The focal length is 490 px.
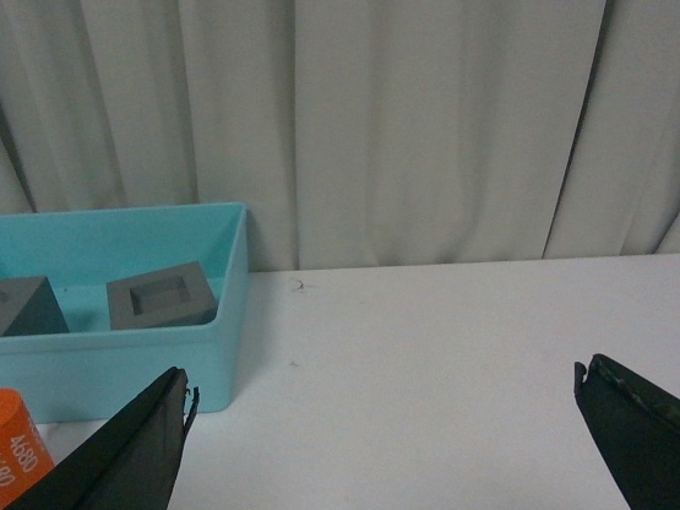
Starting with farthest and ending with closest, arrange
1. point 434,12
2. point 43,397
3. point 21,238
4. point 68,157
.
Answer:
point 21,238
point 68,157
point 434,12
point 43,397

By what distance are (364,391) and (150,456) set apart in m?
0.39

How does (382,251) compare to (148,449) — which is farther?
(382,251)

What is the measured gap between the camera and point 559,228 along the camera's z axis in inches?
24.44

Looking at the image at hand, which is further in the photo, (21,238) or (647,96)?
(21,238)

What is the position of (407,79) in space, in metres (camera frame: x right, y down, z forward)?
(0.070, -0.184, 0.514)

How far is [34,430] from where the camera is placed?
345 millimetres

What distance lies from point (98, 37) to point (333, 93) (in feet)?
0.76

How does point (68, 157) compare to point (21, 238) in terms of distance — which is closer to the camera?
point (68, 157)

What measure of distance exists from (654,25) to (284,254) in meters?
0.46

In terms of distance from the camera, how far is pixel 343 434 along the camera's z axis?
16.06 inches

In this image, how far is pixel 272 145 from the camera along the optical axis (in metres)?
0.54

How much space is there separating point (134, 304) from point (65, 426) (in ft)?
0.39

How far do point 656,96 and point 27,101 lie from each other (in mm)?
661

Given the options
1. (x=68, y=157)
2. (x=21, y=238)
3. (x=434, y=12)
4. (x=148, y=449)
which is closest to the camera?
(x=148, y=449)

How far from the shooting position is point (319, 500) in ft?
1.17

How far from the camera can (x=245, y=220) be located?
1.839 ft

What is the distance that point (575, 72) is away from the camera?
499 millimetres

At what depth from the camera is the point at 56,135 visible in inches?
19.80

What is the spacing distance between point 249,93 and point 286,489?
14.83 inches

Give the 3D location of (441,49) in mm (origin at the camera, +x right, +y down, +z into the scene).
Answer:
(104, -210, 503)

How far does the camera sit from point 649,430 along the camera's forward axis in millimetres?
82

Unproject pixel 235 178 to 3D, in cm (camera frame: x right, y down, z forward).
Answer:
(-11.9, -8.7, 55.4)
